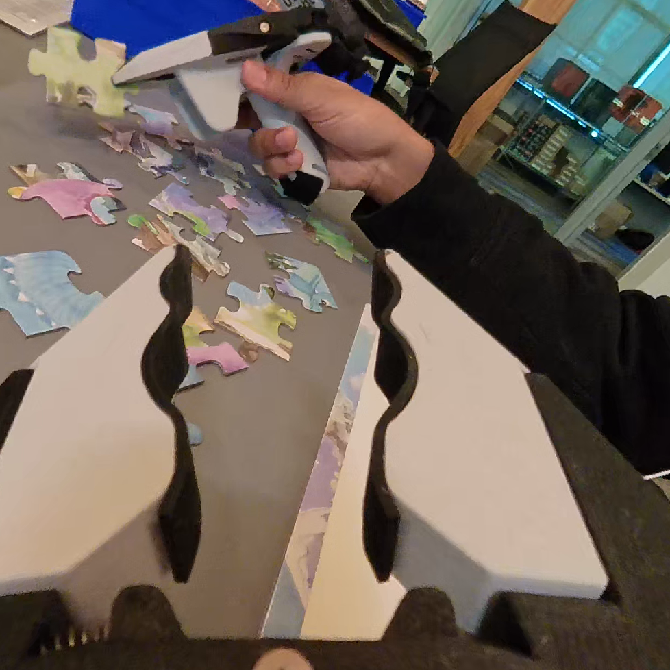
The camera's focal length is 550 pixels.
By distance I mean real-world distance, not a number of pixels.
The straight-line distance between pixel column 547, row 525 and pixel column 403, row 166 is 14.4 inches.
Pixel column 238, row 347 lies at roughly 11.0 inches from the camera.
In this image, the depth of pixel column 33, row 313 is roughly 8.6 inches.
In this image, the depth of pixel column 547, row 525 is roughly 2.8 inches.
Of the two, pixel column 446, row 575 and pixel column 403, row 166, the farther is pixel column 403, row 166.
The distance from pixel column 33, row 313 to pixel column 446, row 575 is 8.1 inches.
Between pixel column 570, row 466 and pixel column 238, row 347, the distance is 8.5 inches.
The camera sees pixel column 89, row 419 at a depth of 3.2 inches.
